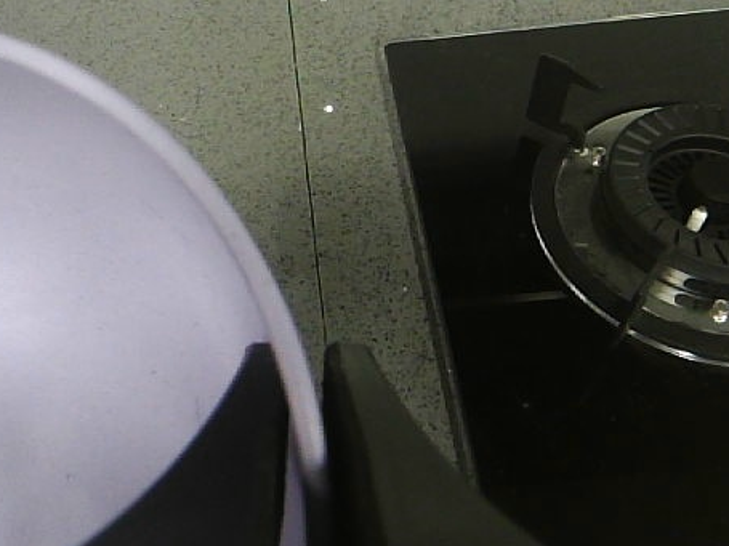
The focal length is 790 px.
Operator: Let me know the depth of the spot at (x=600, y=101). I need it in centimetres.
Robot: It's 48.2 cm away.
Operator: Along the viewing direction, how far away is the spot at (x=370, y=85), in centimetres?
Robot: Estimated at 51.3 cm.
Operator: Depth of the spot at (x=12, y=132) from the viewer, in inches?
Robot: The depth is 6.0 in.
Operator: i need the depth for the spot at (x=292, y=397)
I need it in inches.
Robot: It's 4.1 in away.
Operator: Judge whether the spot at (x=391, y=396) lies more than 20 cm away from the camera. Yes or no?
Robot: No.
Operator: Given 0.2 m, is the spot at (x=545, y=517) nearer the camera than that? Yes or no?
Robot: No.
